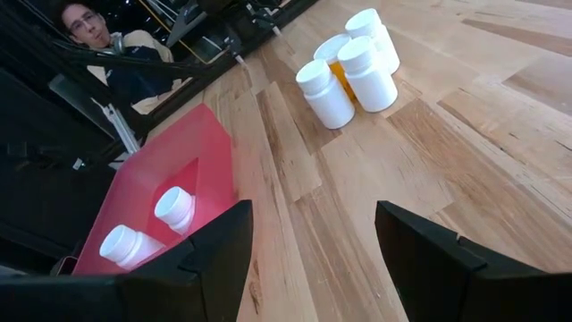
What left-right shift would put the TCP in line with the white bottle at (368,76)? right by 6.4 cm
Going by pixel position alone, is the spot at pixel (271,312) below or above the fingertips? below
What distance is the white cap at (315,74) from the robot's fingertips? 21.2 cm
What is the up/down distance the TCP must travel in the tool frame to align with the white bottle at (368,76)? up by 3.4 cm
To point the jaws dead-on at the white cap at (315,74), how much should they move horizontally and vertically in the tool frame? right by 1.2 cm, then up by 3.5 cm
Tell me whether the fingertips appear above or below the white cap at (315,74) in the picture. below
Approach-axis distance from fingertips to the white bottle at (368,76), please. 20.0 cm
